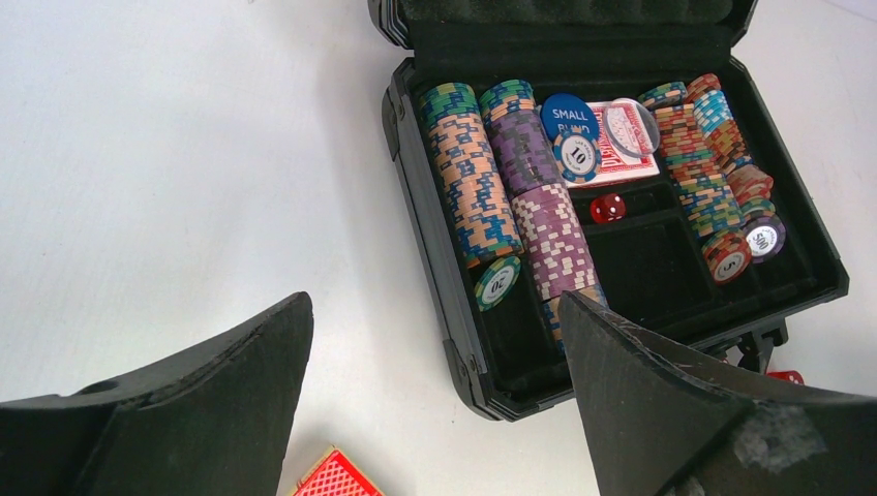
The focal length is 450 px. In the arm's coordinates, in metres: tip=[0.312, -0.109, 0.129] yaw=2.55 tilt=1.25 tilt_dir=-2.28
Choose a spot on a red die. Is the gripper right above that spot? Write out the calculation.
Red die: at (607, 207)
Spot straight below the gripper: (368, 348)
Error right in the image ≈ 0.161 m
Error up in the image ≈ 0.101 m
Image right, in the arm's axes = (cos(yaw), sin(yaw)) = (cos(2.55), sin(2.55)) = (-0.830, 0.558)
Image up, in the arm's axes = (-sin(yaw), cos(yaw)) = (-0.558, -0.830)
Move = error right × image right + error up × image up = 0.161 × (-0.830, 0.558) + 0.101 × (-0.558, -0.830) = (-0.190, 0.006) m
Target = tip + move = (0.312, -0.109) + (-0.190, 0.006) = (0.122, -0.103) m
Distance to move = √((-0.190)² + 0.006²) = 0.190 m
Lined up (within 0.02 m)? 0.190 ≥ 0.02, so no
